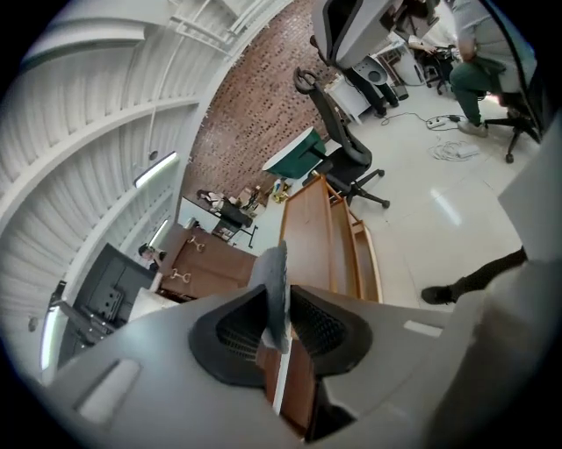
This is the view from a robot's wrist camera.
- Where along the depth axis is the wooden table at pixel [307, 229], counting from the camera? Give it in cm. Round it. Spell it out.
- Fifty-five centimetres
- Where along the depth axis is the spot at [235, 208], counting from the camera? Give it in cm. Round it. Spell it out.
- Three hundred nineteen centimetres
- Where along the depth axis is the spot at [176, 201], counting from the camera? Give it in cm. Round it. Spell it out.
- Three hundred ninety-three centimetres
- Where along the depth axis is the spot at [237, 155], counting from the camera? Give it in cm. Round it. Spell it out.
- Two hundred seventy-nine centimetres
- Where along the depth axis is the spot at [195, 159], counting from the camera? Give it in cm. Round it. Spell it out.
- Two hundred eighty-six centimetres
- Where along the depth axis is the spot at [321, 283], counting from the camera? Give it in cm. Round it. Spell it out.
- Thirty-five centimetres
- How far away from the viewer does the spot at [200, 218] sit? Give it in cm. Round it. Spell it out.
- Two hundred forty-nine centimetres
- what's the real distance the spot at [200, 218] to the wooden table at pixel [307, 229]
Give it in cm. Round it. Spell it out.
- Two hundred sixty-three centimetres
